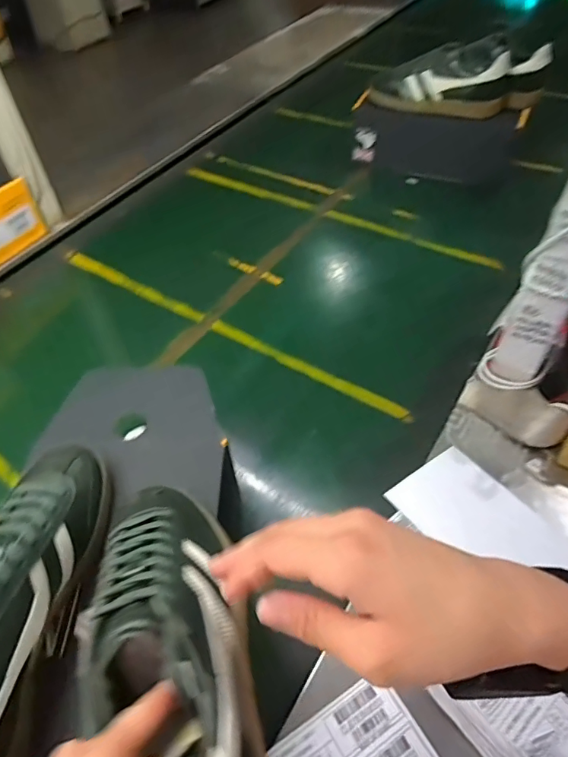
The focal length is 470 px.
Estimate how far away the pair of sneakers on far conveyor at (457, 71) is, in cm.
87.7
